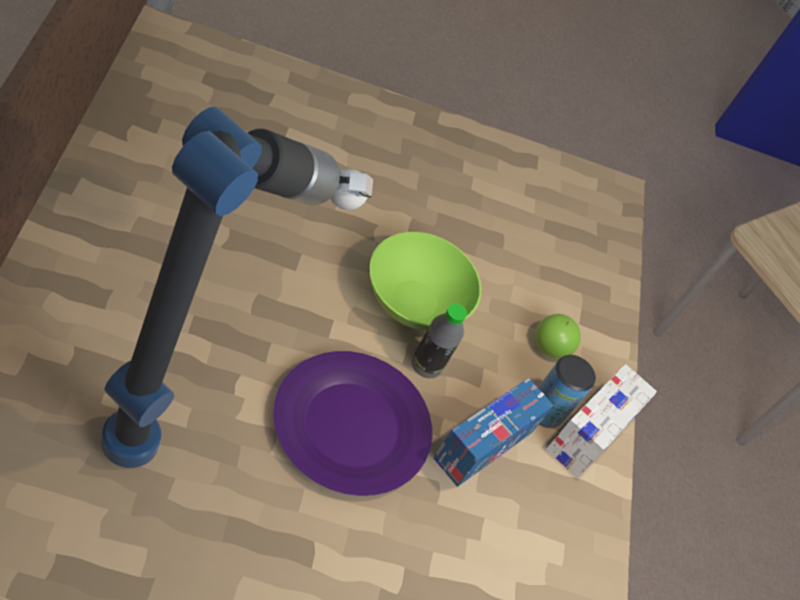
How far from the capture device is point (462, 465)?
155.8cm

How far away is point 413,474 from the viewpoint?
1566 millimetres

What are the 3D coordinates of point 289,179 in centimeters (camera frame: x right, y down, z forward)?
(-13.2, -14.4, 127.0)

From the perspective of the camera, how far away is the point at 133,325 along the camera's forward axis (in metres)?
1.595

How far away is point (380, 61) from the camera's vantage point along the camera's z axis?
341.0 centimetres

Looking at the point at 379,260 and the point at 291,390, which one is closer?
the point at 291,390

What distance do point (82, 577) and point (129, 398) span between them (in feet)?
0.784

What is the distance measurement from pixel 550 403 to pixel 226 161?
73.7 cm

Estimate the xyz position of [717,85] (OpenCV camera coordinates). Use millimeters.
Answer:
(1153, -779, 3864)

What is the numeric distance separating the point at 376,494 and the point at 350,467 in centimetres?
5.8

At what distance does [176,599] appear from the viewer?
1.378m

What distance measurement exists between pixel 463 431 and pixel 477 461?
4.7cm

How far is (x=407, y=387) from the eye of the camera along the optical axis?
1.654m

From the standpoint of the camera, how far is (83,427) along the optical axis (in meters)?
1.478

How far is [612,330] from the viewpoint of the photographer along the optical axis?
1.865 metres

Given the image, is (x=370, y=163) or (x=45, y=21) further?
(x=370, y=163)

